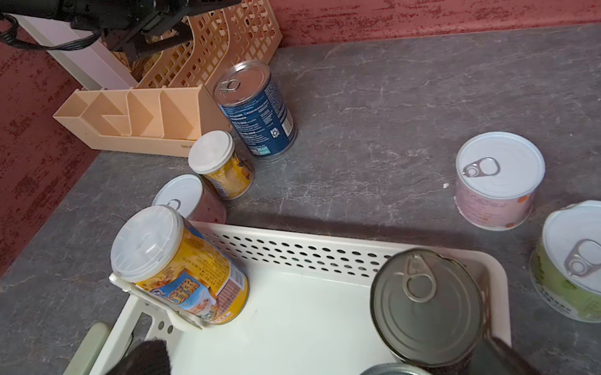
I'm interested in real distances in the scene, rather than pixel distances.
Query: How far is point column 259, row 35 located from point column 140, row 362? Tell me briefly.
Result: Straight line: 62.5 cm.
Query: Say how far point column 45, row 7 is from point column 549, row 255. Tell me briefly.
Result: roughly 42.6 cm
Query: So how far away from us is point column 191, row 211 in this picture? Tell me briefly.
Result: 41.8 cm, roughly.
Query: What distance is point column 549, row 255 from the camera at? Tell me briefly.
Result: About 25.5 cm.
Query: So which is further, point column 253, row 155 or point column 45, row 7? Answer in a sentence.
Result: It would be point column 253, row 155.
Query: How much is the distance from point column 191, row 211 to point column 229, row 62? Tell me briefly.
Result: Straight line: 27.0 cm.
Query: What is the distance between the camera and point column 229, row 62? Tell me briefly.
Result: Around 56.2 cm.
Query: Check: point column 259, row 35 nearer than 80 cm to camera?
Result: Yes
